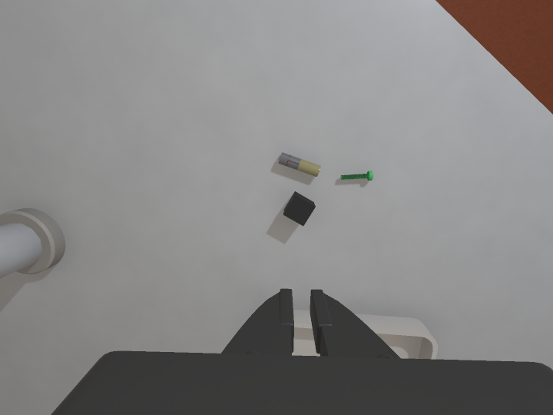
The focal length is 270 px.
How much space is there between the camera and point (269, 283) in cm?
37.0

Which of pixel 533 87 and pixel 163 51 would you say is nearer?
pixel 163 51

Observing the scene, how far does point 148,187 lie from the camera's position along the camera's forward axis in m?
0.348

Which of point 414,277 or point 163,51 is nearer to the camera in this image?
point 163,51

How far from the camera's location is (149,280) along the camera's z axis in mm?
379

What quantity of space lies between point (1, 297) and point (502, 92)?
0.722 meters

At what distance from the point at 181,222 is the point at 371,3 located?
34.0cm

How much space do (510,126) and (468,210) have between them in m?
0.106

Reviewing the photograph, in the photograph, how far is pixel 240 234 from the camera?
1.167ft

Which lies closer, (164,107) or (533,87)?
(164,107)

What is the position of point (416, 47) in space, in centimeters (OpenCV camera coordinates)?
(15.5, -17.8, 29.6)

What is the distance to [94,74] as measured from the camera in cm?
32.1

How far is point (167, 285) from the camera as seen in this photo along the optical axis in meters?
0.379

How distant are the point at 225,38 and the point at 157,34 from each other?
0.079 metres

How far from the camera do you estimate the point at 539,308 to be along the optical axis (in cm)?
35.6

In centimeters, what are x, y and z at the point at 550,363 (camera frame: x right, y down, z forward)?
(38.3, 21.8, 37.3)

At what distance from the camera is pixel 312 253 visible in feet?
1.168

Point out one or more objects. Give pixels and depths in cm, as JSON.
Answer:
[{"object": "battery", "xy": [299, 164], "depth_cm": 31.7}, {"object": "block", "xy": [299, 208], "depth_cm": 31.5}, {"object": "bolt", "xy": [359, 176], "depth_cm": 32.2}]
